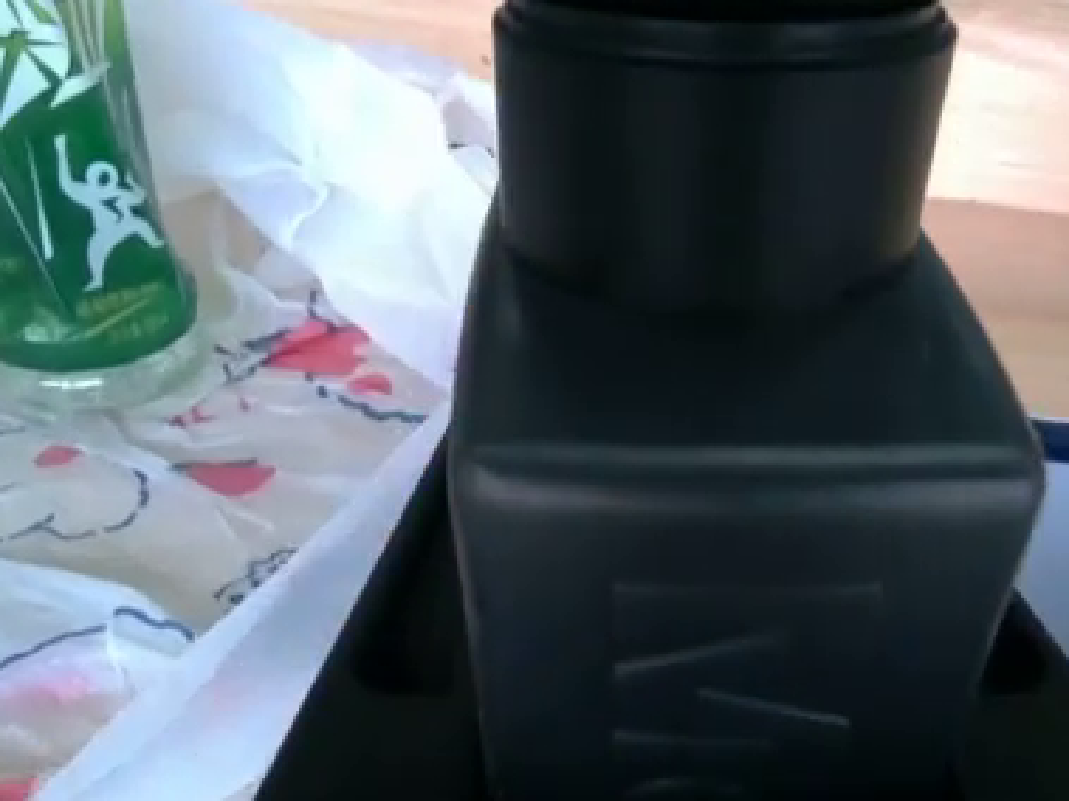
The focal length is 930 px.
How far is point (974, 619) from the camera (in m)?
0.061
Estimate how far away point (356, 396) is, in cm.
32.8
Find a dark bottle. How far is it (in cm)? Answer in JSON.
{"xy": [746, 455], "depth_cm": 5.6}
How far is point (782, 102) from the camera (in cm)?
5.9
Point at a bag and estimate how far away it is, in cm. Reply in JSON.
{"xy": [23, 602], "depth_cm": 23.1}
